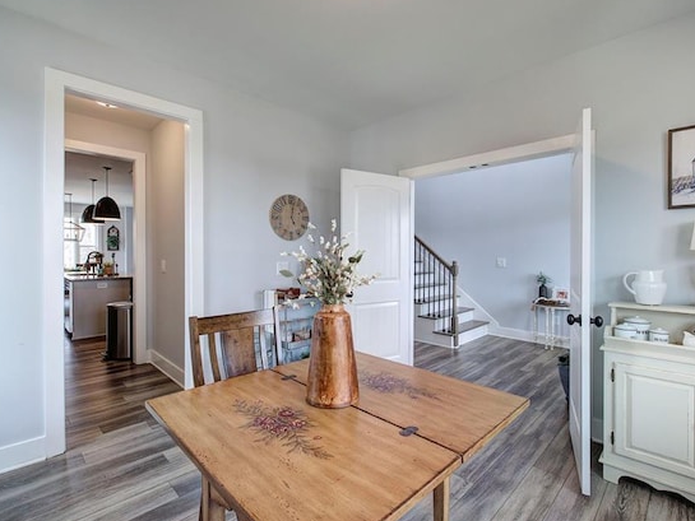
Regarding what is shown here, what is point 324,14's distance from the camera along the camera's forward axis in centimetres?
210

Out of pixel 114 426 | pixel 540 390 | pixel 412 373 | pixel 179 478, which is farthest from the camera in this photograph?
pixel 540 390

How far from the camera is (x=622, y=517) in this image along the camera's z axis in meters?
1.68

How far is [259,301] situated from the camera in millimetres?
3310

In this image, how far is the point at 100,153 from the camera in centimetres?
371

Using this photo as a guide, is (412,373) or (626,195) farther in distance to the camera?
(626,195)

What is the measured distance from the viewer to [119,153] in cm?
387

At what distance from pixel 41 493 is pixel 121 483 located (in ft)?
1.26

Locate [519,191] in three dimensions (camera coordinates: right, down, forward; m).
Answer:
(2.57, -1.02, 5.10)

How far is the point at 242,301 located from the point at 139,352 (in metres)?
1.85

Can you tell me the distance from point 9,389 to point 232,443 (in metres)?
2.01

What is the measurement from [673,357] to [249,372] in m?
2.20

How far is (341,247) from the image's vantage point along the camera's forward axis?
142 centimetres

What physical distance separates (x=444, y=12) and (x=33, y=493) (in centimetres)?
352

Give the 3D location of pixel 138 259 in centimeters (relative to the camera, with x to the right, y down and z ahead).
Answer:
(-239, -2, 413)

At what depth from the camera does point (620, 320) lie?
2117 mm

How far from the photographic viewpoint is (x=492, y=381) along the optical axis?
11.5 ft

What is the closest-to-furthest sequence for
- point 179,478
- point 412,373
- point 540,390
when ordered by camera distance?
point 412,373
point 179,478
point 540,390

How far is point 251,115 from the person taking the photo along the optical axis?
10.7 feet

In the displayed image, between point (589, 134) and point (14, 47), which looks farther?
point (14, 47)

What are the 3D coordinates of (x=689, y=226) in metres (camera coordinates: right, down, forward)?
(2.01, -0.20, 1.98)

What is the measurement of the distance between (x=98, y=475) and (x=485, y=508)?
2153mm

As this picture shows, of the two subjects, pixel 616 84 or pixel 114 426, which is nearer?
pixel 616 84
